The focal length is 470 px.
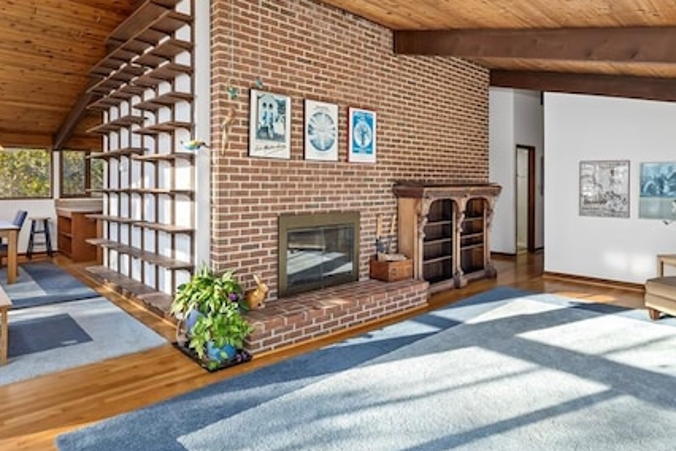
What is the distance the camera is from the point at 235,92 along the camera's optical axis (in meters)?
4.02

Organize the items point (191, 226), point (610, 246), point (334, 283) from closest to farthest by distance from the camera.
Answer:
1. point (191, 226)
2. point (334, 283)
3. point (610, 246)

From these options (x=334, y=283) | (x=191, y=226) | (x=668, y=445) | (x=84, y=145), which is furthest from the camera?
(x=84, y=145)

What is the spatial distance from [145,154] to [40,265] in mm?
3932

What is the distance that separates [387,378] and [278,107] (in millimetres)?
2553

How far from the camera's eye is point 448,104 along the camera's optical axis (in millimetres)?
6396

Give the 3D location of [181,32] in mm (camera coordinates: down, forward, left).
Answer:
(-1815, 4325, 1464)

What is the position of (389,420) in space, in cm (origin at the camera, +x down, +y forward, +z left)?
(110, 278, -30)

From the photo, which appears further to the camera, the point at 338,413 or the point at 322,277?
the point at 322,277

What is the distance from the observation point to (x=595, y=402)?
9.80 ft

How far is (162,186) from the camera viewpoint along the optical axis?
4857 millimetres

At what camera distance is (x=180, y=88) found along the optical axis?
443 cm

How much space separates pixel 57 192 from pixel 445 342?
25.9ft

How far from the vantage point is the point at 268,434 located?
8.64 ft

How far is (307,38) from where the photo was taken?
454 cm

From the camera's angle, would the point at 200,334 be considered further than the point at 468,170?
No

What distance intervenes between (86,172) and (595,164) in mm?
8850

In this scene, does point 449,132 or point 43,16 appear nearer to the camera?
point 43,16

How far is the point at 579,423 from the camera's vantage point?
274 centimetres

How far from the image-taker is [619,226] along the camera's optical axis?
6.21 metres

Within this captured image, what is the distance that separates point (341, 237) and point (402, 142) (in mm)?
1508

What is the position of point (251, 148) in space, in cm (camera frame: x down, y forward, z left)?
(-70, 421, 77)

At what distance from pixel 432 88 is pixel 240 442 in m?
4.93
